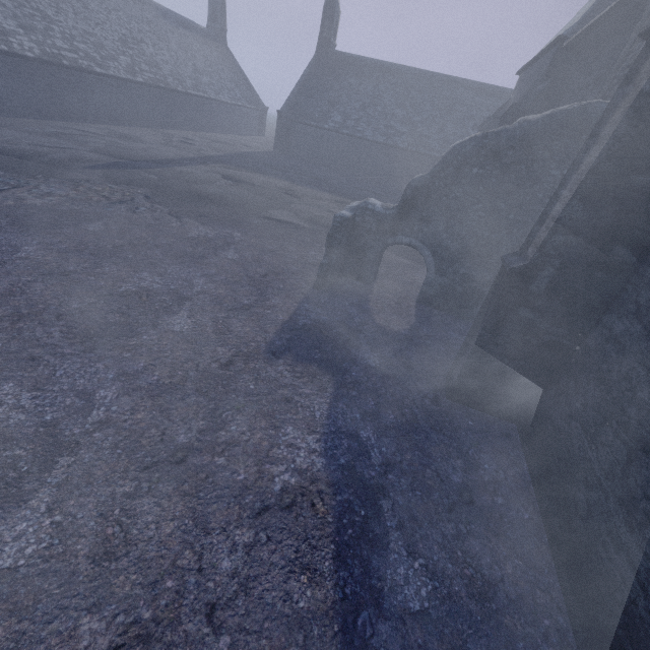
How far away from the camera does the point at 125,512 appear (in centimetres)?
297

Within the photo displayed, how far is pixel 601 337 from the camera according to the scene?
3.90 metres

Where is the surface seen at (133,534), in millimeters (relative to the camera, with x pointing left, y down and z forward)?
(1674, 1834, 2842)

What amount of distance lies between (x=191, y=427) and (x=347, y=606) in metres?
2.41

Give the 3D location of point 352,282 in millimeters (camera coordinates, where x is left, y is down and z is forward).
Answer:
(-729, -1100, 8484)

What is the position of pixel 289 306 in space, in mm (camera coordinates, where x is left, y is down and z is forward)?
(730, -391, 6770)

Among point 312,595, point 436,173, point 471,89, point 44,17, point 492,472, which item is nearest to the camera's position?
point 312,595

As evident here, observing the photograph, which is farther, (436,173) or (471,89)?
(471,89)

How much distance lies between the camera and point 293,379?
4930 mm

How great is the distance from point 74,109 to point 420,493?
1122 inches

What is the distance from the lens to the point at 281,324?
612cm

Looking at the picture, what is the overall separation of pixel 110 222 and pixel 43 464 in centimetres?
717

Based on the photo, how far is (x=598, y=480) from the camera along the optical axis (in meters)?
3.22

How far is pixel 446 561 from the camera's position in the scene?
321cm

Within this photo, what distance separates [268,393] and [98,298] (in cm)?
358

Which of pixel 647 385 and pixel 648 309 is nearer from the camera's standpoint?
pixel 647 385

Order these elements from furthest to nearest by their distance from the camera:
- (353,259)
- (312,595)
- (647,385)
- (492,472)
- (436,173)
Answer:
(353,259) → (436,173) → (492,472) → (647,385) → (312,595)

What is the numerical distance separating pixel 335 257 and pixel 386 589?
6048 mm

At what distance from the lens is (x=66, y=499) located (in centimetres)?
296

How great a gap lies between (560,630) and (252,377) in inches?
165

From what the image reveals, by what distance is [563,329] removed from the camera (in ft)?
14.1

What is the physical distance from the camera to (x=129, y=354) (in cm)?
463

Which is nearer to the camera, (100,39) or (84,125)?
(84,125)
